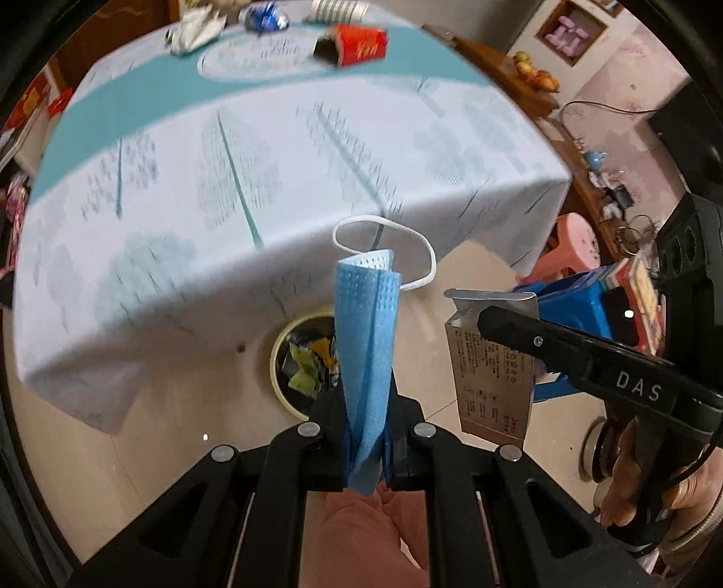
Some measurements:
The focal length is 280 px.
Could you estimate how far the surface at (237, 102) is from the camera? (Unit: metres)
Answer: 0.190 metres.
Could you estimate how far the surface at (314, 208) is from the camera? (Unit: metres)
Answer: 0.175 metres.
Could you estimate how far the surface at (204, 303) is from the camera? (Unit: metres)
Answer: 0.170 metres.
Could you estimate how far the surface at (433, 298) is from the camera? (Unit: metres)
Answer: 0.932 metres.
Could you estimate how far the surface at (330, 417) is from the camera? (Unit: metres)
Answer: 0.087 metres.
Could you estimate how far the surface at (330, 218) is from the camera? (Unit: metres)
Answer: 0.176 metres.
